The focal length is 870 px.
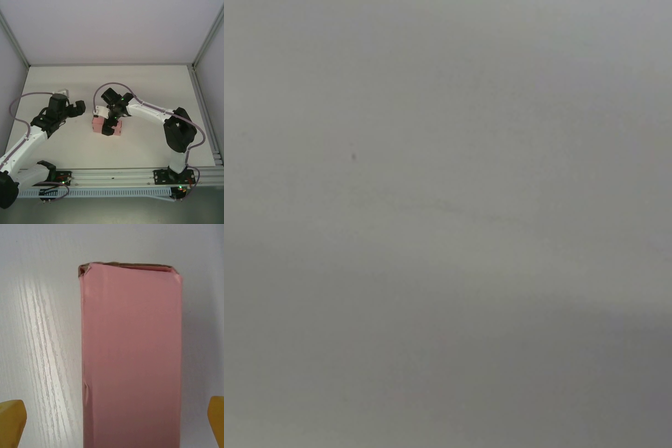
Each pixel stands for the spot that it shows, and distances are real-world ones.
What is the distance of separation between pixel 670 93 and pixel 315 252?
201mm

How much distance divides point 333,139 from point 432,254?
5.7 centimetres

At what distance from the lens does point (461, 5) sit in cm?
39.0

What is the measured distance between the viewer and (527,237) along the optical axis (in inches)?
13.77

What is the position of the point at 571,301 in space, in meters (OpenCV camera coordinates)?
(0.046, 0.030, 0.346)

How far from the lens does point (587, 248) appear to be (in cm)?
36.1

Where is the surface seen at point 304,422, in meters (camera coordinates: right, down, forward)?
(-0.046, 0.064, 0.274)

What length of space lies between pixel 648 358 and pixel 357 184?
0.131m

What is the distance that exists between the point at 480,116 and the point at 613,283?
0.085m

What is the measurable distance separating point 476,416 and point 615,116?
0.162 meters

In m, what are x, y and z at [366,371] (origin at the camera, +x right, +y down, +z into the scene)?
(-0.028, 0.050, 0.292)

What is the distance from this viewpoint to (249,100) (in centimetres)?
31.9

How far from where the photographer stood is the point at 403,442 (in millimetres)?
287

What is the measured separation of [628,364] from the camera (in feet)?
1.130

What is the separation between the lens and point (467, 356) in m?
0.313

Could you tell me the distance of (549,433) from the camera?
0.314 m

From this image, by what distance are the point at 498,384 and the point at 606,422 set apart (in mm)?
45

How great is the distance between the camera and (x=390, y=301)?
1.013ft
